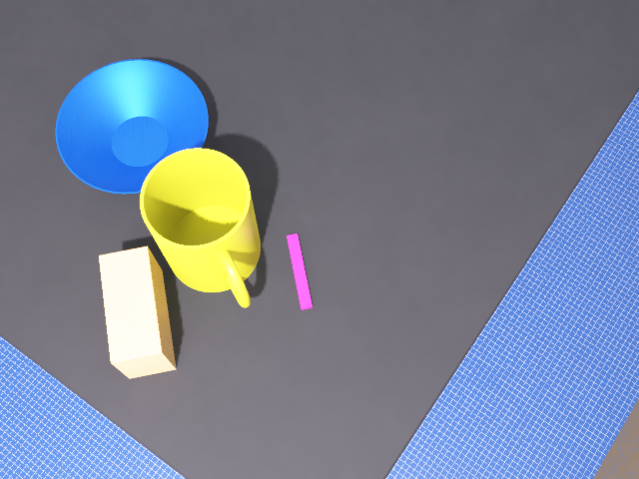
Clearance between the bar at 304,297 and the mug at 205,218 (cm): 2.7
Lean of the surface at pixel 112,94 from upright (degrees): 52
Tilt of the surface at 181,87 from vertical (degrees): 49
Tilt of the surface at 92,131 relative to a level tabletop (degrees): 37
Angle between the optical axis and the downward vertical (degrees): 21
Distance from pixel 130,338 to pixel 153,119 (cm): 26.2
